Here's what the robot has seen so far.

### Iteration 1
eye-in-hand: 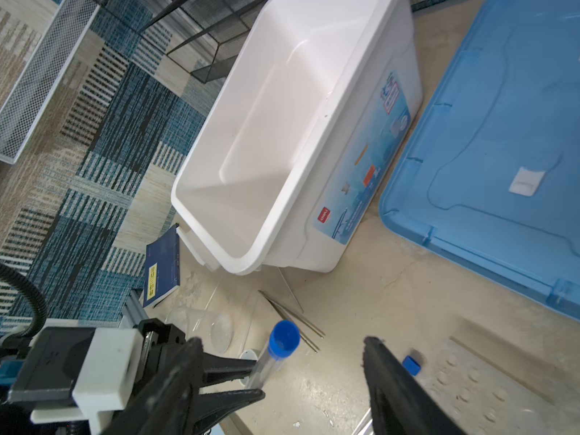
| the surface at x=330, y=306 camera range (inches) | 13 |

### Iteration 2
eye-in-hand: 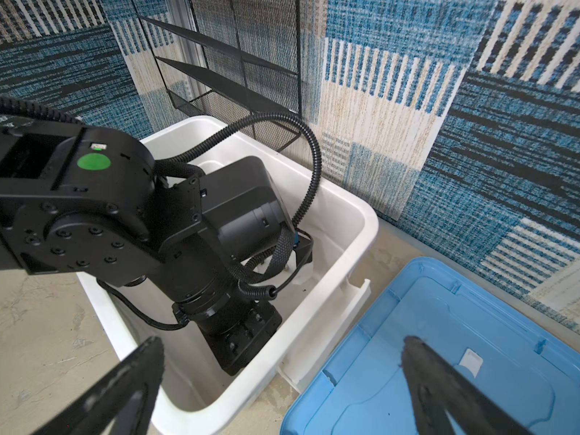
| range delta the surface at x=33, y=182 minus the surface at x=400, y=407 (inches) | -7 |
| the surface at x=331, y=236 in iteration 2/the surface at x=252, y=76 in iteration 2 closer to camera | surface at x=331, y=236 in iteration 2 |
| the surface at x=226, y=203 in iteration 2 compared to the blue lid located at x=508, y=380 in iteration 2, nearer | surface at x=226, y=203 in iteration 2 |
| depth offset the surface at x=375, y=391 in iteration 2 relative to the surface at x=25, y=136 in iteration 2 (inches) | 7 |
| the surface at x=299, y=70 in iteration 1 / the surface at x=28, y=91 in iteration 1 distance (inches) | 23 |
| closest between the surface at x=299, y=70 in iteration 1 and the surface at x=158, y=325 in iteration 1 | surface at x=158, y=325 in iteration 1 |
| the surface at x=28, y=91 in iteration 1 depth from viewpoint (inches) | 20 |
